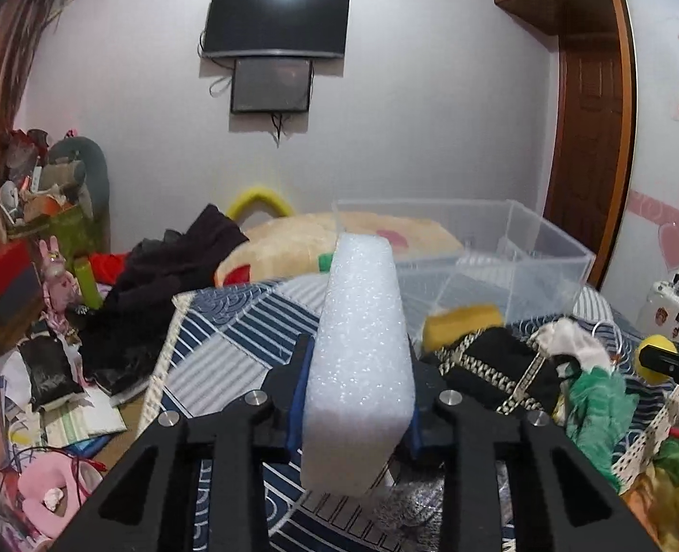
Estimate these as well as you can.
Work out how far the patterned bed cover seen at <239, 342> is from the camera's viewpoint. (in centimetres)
Around 24.3 centimetres.
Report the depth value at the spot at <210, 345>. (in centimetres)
Around 23.6 centimetres.
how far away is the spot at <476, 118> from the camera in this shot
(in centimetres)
Around 155.2 centimetres.
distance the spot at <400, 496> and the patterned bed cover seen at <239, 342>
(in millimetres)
Around 180 millimetres.
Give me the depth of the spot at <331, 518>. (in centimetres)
Around 12.3 centimetres.
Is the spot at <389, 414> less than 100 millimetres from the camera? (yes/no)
Yes.
